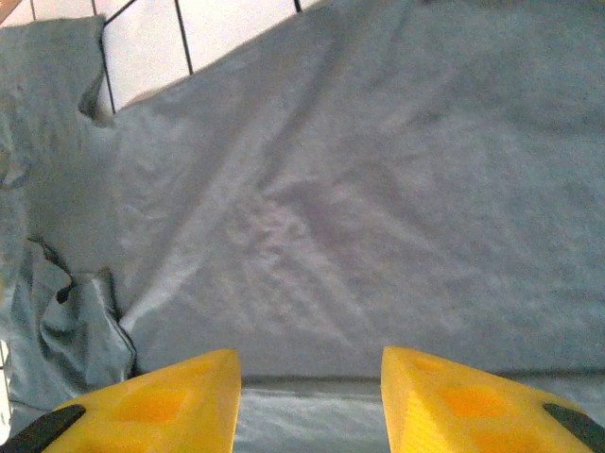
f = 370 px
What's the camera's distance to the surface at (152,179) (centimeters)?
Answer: Estimated at 31.5 centimeters.
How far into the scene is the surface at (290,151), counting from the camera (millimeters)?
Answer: The camera is 247 millimeters from the surface at (290,151).
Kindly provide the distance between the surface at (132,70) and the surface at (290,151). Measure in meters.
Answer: They're about 0.182 meters apart.
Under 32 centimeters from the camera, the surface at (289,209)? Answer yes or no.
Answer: yes
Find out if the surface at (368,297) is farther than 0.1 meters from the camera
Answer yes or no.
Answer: yes
